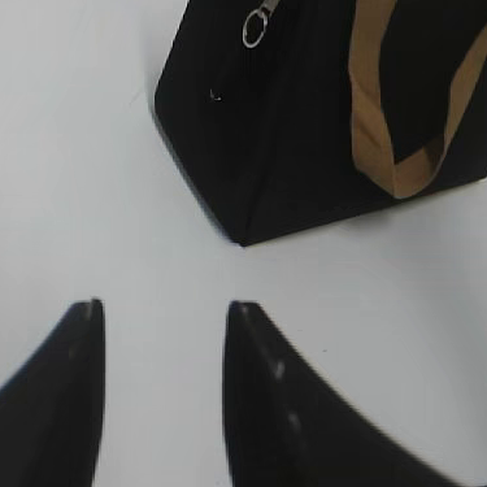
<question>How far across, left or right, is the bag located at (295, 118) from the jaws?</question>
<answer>Right by 7.6 cm.</answer>
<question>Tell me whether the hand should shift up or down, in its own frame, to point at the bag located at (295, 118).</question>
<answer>Down.</answer>
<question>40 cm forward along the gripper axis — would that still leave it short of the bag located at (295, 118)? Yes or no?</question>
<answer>No.</answer>
